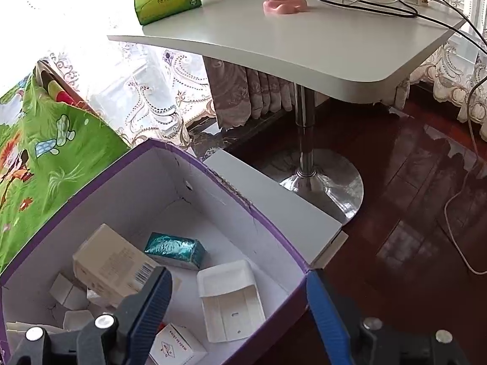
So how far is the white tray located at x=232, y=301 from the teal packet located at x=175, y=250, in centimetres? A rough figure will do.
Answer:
9 cm
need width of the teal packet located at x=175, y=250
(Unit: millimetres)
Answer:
37 mm
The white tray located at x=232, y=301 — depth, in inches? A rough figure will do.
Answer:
11 in
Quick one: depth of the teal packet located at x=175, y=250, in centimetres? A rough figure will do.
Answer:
30 cm
